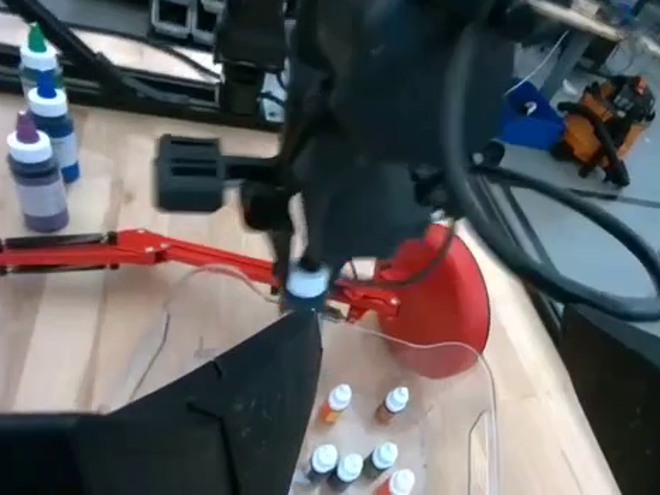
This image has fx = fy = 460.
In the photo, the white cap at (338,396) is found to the left of the gripper.
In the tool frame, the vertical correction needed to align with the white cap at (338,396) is 200 mm down.
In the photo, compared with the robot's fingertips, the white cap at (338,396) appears lower.
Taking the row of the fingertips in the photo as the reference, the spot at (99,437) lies below it.
